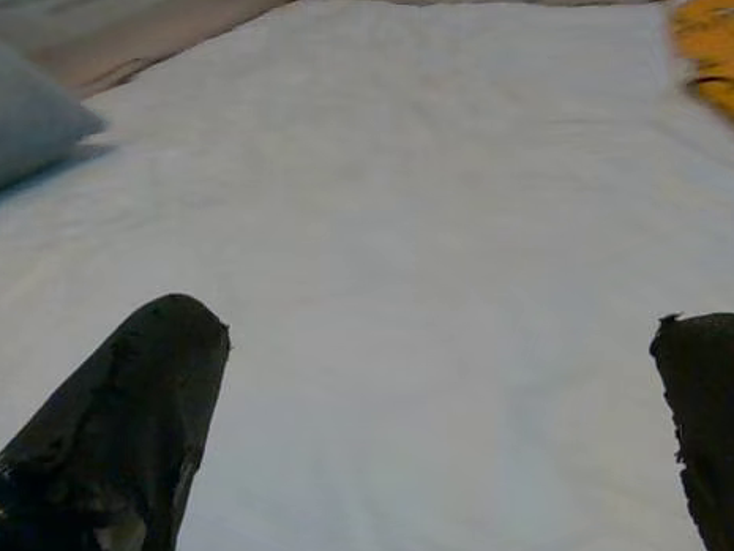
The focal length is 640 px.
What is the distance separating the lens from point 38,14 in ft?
2.76

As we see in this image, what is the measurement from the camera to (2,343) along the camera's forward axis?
1.474ft

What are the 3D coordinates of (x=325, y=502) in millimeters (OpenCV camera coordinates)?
(-21, 118, 336)

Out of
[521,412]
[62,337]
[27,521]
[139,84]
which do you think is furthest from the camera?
[139,84]

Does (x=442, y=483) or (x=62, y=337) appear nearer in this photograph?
(x=442, y=483)

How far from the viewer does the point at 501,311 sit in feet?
1.45

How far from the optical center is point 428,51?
92.5 centimetres

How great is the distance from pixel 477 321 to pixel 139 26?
0.78 meters

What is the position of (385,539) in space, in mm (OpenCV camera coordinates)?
(9, 130, 317)

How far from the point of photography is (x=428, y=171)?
0.62m

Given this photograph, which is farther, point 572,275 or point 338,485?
point 572,275

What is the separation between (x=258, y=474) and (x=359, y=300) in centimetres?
15.3

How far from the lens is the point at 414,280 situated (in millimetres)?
479

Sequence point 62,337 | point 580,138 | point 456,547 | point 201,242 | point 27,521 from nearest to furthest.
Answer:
1. point 27,521
2. point 456,547
3. point 62,337
4. point 201,242
5. point 580,138

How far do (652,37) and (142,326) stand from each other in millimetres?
991

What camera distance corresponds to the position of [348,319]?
44.8 cm

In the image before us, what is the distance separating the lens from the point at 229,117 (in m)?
0.77

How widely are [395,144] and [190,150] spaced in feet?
0.71

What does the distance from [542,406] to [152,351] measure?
1.058ft

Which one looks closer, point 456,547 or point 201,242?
point 456,547

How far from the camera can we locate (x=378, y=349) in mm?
420

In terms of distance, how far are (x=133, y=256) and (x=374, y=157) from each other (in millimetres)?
255

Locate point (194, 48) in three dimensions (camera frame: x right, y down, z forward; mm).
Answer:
(-264, -349, 1010)
